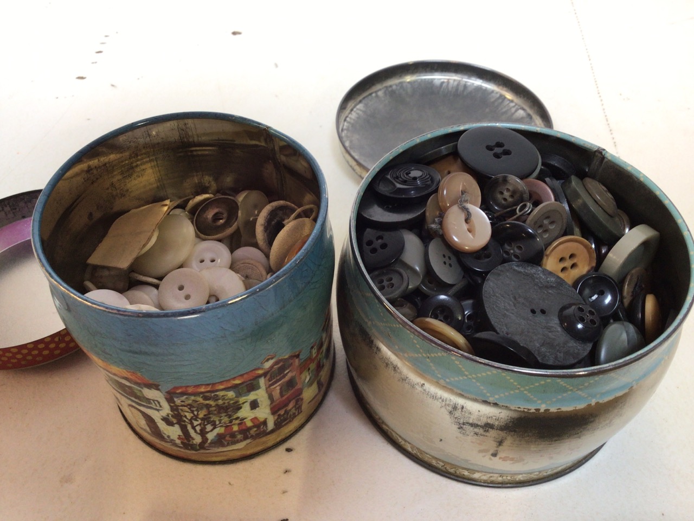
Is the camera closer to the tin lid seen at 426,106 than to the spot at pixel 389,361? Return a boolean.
false
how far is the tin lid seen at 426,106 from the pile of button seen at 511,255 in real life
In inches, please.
roughly 6.3 inches
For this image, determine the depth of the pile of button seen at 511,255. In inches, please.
roughly 12.7 inches
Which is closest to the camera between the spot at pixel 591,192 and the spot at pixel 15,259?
the spot at pixel 591,192
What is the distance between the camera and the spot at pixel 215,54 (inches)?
roughly 20.2 inches
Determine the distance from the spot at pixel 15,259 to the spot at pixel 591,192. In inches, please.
roughly 9.1 inches
